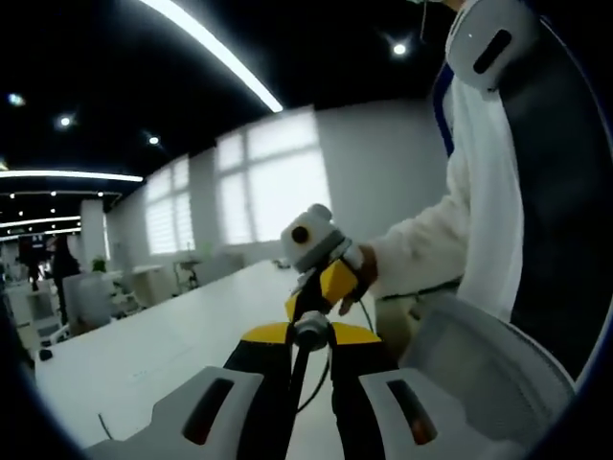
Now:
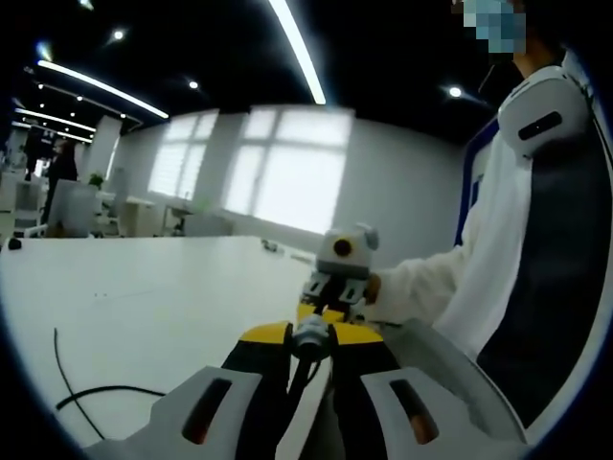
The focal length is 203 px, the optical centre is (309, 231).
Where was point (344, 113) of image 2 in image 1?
[304, 111]
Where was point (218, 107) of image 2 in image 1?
[186, 152]
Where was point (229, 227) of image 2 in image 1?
[239, 260]
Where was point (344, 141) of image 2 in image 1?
[314, 137]
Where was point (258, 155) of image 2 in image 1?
[239, 182]
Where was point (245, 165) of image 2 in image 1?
[231, 196]
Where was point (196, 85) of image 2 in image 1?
[157, 140]
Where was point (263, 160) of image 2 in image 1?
[247, 185]
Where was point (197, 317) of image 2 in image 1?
hidden
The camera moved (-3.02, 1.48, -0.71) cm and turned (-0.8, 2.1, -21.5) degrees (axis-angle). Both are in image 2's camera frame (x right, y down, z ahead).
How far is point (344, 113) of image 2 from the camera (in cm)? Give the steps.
In image 1: (304, 111)
Lens distortion: too large to triangulate
Depth by eye ≈ 242.7 cm
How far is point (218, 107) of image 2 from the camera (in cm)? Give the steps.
In image 1: (186, 152)
Lens distortion: too large to triangulate
Depth by eye ≈ 283.5 cm
